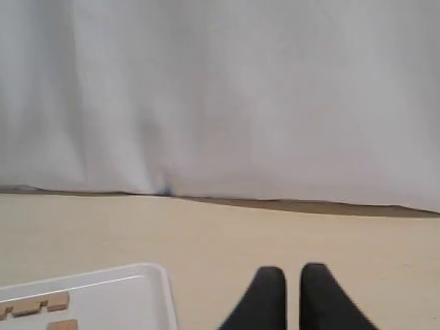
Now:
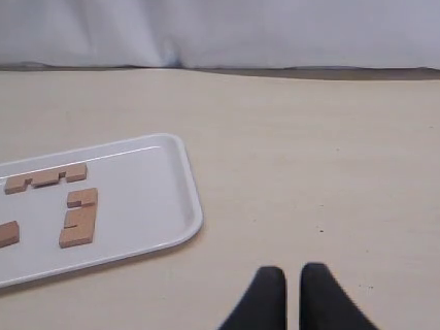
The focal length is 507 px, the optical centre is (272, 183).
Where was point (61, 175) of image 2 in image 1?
[42, 304]
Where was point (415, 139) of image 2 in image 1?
[392, 277]
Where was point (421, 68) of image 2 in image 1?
[397, 206]
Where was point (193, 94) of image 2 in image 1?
[180, 222]
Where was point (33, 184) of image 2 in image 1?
[13, 312]
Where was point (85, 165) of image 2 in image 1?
[67, 294]
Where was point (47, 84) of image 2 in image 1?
[39, 207]
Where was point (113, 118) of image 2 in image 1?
[100, 244]
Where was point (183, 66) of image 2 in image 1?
[173, 194]
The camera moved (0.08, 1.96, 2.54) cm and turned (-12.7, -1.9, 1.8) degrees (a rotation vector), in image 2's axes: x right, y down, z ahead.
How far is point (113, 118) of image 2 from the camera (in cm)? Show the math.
In image 1: (100, 244)
Lens distortion: small
With the camera's turn undone = (100, 244) rotated by (12.7, 1.9, -1.8) degrees = (119, 136)
Shift in y = 136 − 118 = 18 px
Pixels from centre = 136 − 183 = -47 px
Depth = (focal length × move down − pixels from centre × move ahead) / shift = (507 × 1.96 − (-47) × 2.54) / 18 = (993.72 − (-119.38)) / 18 = 1113.1 / 18 = 61.8 cm
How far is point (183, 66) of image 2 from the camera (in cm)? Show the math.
In image 1: (173, 194)
Lens distortion: small
With the camera's turn undone = (173, 194) rotated by (12.7, 1.9, -1.8) degrees = (187, 83)
Shift in y = 83 − 66 = 17 px
Pixels from centre = 83 − 183 = -100 px
Depth = (focal length × move down − pixels from centre × move ahead) / shift = (507 × 1.96 − (-100) × 2.54) / 17 = (993.72 − (-254)) / 17 = 1247.72 / 17 = 73.4 cm
